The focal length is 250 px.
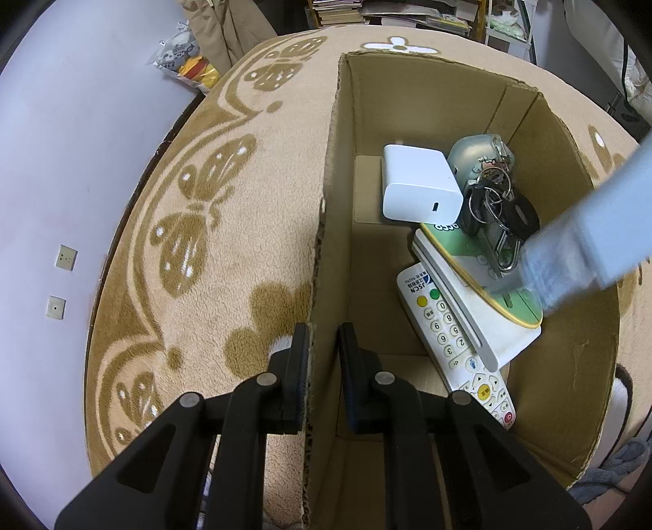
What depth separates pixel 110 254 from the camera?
801 mm

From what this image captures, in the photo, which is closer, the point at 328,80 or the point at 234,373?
the point at 234,373

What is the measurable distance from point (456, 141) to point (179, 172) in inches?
12.88

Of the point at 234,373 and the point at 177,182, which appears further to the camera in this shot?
the point at 177,182

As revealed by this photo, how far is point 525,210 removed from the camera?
113 mm

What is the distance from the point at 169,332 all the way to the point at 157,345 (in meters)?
0.026

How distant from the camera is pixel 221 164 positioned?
265 millimetres

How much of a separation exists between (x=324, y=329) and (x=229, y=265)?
6.29 inches

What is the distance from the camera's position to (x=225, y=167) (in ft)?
0.856

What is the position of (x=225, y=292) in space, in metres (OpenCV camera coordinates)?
(-0.088, 0.024, 0.215)

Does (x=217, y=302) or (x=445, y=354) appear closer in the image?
(x=445, y=354)

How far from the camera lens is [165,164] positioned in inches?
11.87

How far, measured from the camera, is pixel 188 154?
0.292 meters

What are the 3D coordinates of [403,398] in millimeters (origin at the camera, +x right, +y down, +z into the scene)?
(24, 41, 66)

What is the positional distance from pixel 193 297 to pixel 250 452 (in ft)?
0.681

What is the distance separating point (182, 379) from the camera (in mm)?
202

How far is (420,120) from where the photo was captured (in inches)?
6.26

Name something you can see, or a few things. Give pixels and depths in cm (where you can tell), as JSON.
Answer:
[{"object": "open cardboard box", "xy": [571, 379]}, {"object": "white charger", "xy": [418, 184], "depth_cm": 14.1}, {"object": "white remote", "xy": [452, 330], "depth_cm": 14.7}]
